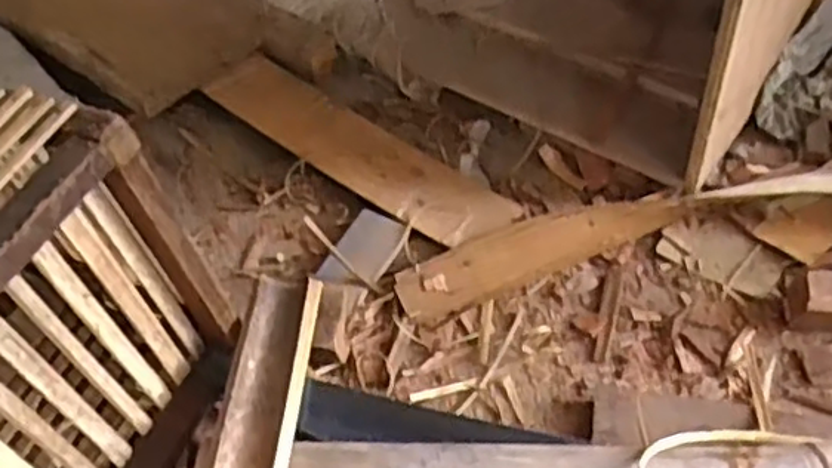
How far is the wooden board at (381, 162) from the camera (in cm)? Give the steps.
Endpoints: (222, 74), (490, 230)
Physical size: about 35.4 cm
Size in the image = sqrt((490 - 222)^2 + (230 - 74)^2) = 310 px
Focal length: about 880 px
Depth = focal length * physical size / size in the image = 880 * 35.4 / 310 = 100.5 cm
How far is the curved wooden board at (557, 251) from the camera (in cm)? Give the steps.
Endpoints: (401, 307), (678, 198)
Physical size: about 30.6 cm
Size in the image = sqrt((678 - 401)^2 + (307 - 198)^2) = 298 px
Depth = focal length * physical size / size in the image = 880 * 30.6 / 298 = 90.4 cm
